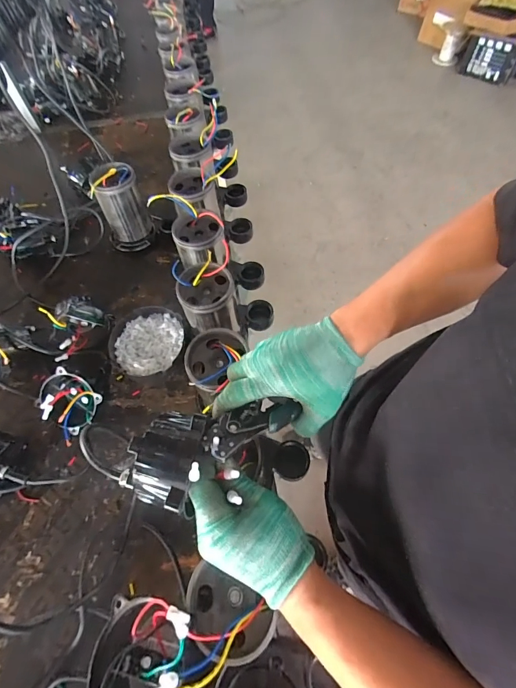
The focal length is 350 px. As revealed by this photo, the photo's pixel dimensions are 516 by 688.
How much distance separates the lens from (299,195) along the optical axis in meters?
1.88

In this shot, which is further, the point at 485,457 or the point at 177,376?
the point at 177,376

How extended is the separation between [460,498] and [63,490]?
1.887 ft

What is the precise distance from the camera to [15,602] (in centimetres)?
52.8

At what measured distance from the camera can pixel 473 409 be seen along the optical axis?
0.25m

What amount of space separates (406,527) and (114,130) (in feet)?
4.08

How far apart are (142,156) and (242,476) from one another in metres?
1.00

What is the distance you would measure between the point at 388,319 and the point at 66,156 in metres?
1.09

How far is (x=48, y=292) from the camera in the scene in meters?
0.75

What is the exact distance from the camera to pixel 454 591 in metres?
0.28

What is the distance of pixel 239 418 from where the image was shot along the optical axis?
377mm

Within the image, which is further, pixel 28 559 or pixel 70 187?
pixel 70 187

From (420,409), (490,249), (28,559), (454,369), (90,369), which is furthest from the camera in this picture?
(90,369)

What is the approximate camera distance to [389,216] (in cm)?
197.3

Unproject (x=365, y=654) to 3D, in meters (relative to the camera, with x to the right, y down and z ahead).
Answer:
(0.080, 0.229, 0.299)

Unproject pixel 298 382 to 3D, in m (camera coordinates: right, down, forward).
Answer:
(0.040, 0.035, 0.373)

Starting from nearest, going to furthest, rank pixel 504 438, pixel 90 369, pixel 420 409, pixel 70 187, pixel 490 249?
pixel 504 438 → pixel 420 409 → pixel 490 249 → pixel 90 369 → pixel 70 187

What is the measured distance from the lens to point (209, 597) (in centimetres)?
39.0

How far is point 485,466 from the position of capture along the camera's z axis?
0.25 m

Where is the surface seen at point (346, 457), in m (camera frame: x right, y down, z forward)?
(0.097, 0.121, 0.415)

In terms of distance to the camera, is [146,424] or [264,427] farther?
[146,424]

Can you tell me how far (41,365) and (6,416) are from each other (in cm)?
10.3

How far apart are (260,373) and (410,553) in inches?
7.88
